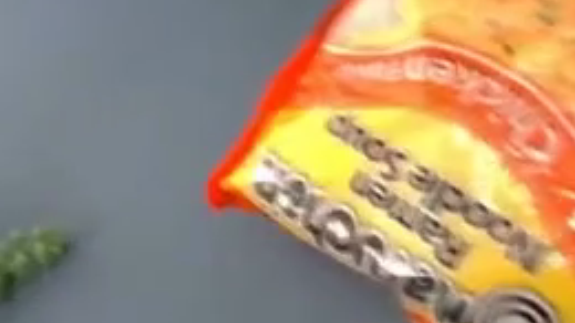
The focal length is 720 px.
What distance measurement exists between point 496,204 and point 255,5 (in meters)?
0.152

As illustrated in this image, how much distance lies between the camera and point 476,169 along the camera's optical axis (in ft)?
0.574

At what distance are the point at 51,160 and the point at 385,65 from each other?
0.567 feet

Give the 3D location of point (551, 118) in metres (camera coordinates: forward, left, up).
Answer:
(0.171, -0.064, 0.010)

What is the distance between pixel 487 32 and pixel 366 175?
0.049 meters

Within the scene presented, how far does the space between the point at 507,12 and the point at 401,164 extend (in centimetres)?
4.8

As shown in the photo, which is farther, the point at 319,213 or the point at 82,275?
the point at 82,275

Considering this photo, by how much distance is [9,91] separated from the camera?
34.5 centimetres

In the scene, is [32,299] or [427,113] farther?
[32,299]

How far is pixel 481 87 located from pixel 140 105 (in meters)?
0.160

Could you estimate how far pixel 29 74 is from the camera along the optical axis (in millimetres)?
342

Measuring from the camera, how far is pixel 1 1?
376mm

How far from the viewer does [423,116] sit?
0.184 meters

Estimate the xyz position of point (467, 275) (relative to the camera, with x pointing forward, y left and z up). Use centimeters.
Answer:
(16.9, -4.4, -2.8)

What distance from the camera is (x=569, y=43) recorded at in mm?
177

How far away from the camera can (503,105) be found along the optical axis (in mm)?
176

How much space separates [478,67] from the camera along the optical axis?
18.2 cm

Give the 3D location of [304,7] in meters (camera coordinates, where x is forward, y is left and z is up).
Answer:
(0.277, -0.007, 0.057)

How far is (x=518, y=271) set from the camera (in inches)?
6.47

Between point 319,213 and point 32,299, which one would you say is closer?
point 319,213

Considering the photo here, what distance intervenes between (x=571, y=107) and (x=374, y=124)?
50 mm
